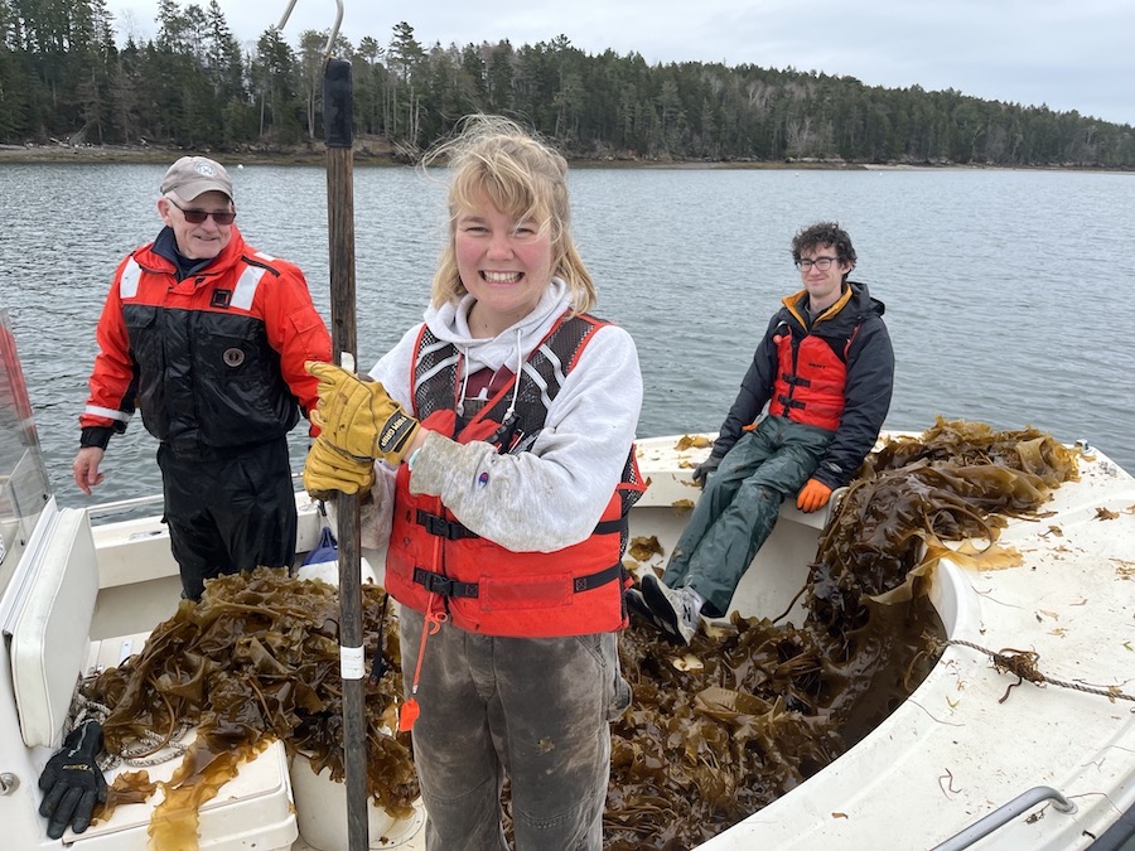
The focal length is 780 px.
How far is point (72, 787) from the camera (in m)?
1.775
